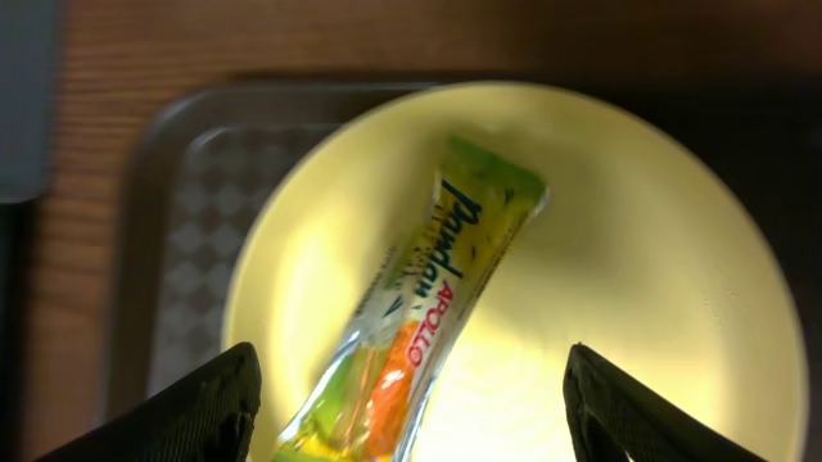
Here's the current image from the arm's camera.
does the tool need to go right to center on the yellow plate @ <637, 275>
Yep

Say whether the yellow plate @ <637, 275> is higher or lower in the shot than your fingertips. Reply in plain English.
The yellow plate @ <637, 275> is higher in the shot.

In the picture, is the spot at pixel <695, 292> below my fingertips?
Nope.

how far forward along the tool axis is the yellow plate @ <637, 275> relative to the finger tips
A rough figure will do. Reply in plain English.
2 inches along the approach axis.

